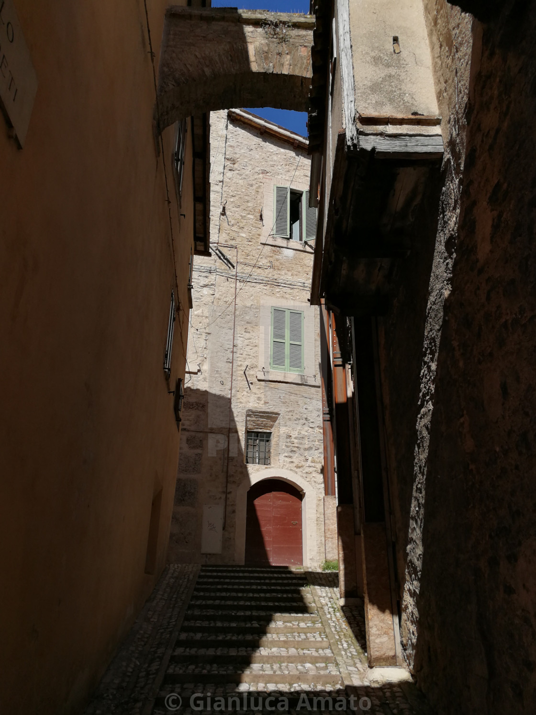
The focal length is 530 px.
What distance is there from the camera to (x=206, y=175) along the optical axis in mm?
9031

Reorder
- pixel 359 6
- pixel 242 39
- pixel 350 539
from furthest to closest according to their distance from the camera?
pixel 350 539 → pixel 242 39 → pixel 359 6

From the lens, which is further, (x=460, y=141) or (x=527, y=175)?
(x=460, y=141)

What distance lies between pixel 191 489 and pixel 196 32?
855 cm

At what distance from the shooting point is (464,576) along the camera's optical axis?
3098 mm

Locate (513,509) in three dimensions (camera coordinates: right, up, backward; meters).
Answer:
(1.17, -0.73, -2.54)

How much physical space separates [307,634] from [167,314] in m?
4.19

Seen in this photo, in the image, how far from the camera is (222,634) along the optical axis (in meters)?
5.33

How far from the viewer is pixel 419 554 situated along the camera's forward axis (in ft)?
13.0

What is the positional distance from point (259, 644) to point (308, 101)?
5639 millimetres

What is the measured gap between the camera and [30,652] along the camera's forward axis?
2.43m

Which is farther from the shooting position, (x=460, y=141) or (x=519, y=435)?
(x=460, y=141)

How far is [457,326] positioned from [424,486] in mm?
1278

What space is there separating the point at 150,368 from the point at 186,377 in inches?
255

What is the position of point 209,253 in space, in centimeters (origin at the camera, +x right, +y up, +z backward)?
(-123, 220, -1125)

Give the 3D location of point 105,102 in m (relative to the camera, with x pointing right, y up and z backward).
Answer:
(-1.03, 1.61, -3.36)

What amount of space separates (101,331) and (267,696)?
3.03 metres

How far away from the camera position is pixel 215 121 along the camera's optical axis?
14812mm

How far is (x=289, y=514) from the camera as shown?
12.1 meters

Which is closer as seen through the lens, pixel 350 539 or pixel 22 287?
pixel 22 287

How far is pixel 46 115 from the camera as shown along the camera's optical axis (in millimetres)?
2303

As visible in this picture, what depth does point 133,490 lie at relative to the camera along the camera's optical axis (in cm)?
523

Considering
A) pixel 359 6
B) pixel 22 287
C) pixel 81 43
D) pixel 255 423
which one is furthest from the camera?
pixel 255 423
